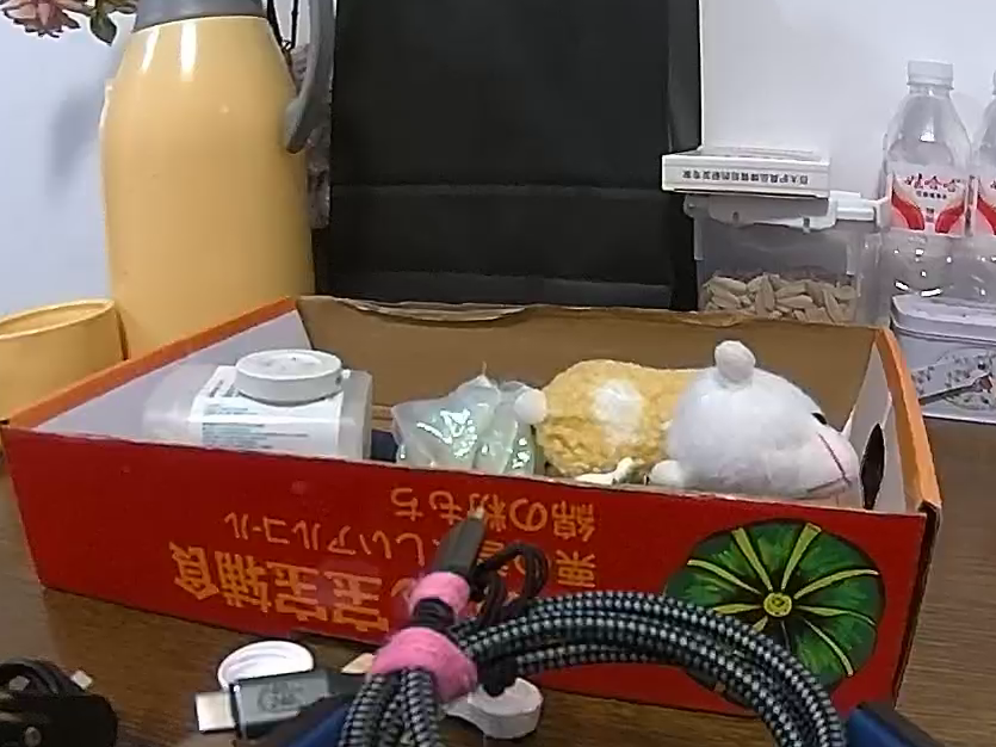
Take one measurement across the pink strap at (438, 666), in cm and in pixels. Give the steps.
True size: about 1.6 cm
Edge pixels: (384, 644), (476, 682)
Size in pixels = sqrt((476 - 384)^2 + (682 - 644)^2) = 100 px
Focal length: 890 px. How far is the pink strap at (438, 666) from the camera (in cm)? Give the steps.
Distance from the camera = focal length * true size / size in pixels = 890 * 1.6 / 100 = 14.2 cm
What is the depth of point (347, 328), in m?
0.481
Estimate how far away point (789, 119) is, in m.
0.602
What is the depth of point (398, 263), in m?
0.604
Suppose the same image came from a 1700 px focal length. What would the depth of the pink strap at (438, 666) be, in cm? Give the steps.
Distance from the camera = focal length * true size / size in pixels = 1700 * 1.6 / 100 = 27.2 cm
